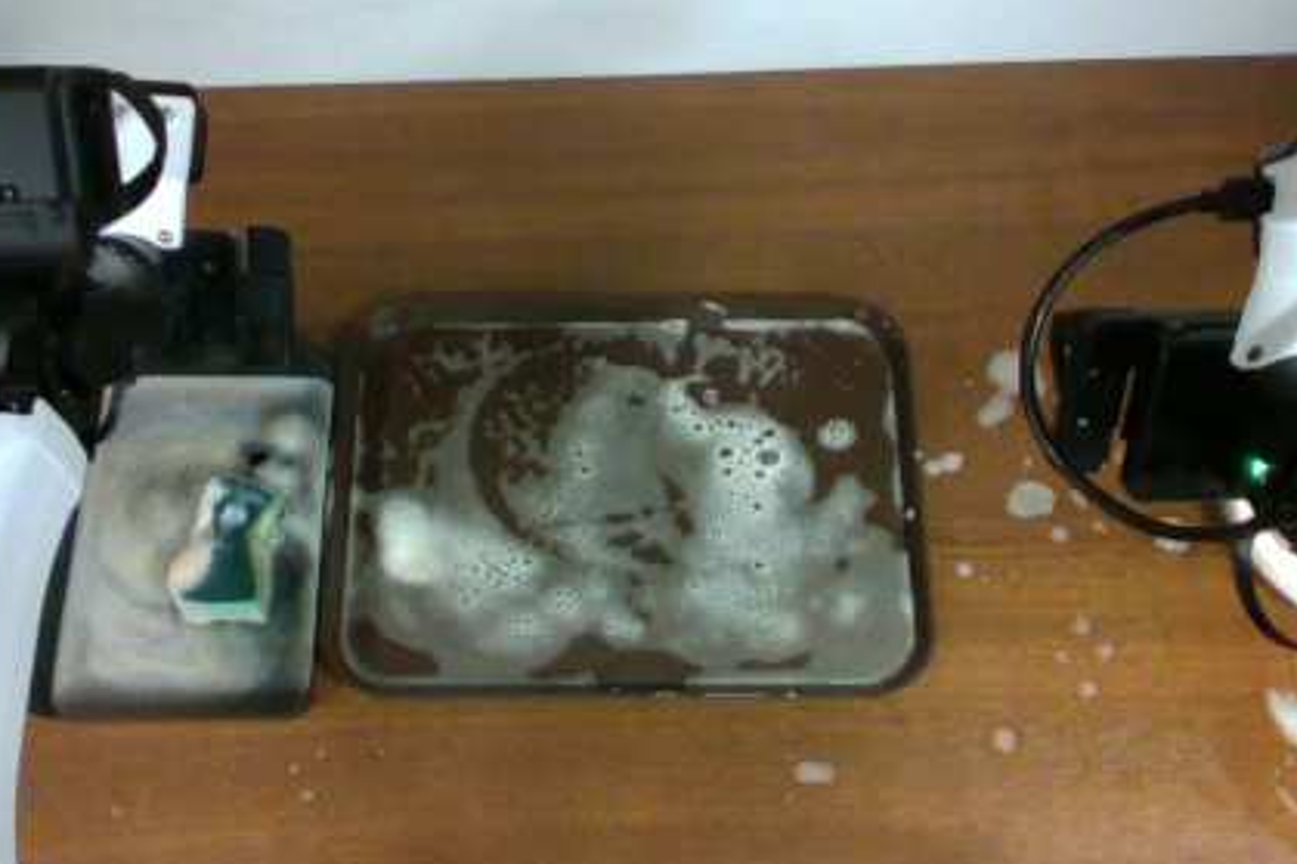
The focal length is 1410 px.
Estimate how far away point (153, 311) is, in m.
0.618
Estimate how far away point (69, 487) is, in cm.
50.8
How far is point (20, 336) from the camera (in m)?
0.487
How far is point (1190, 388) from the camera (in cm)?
51.0
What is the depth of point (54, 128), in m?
0.541
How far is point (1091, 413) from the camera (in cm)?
53.4
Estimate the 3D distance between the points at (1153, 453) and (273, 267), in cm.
41.5
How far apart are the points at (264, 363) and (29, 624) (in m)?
0.242
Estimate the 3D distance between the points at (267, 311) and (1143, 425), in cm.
40.8
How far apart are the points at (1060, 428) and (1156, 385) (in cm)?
4.4
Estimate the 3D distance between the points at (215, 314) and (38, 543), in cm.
20.9
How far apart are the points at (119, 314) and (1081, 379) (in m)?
0.366
